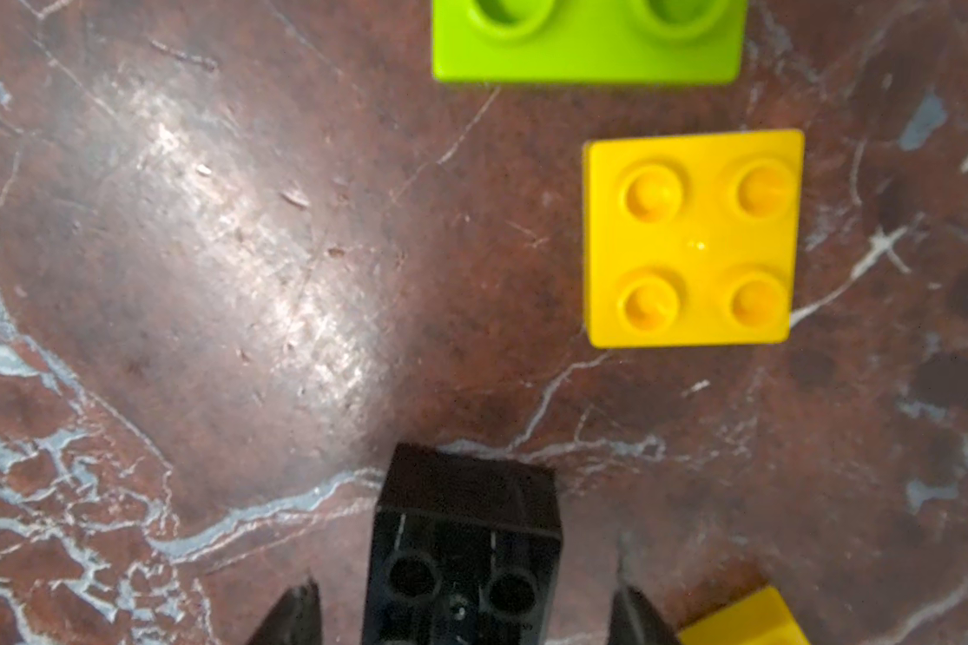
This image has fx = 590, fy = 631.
- the bricks camera distance: 9 cm
- width of one of the bricks: 3 cm
